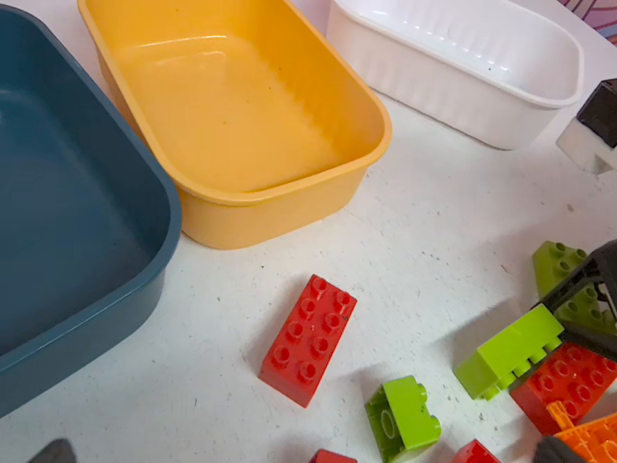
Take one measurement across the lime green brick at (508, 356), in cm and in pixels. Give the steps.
Real size ≈ 7.1 cm
Opposite edges: (466, 389), (556, 319)
Size in pixels = √((556 - 466)² + (389 - 319)²) = 114 px
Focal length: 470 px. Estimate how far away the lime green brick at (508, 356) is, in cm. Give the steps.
Distance from the camera = focal length × real size / size in pixels = 470 × 7.1 / 114 = 29.3 cm
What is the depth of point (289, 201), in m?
0.282
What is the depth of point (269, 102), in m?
0.407
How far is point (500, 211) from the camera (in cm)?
38.6
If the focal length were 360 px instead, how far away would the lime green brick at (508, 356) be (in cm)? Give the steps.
Distance from the camera = focal length × real size / size in pixels = 360 × 7.1 / 114 = 22.4 cm
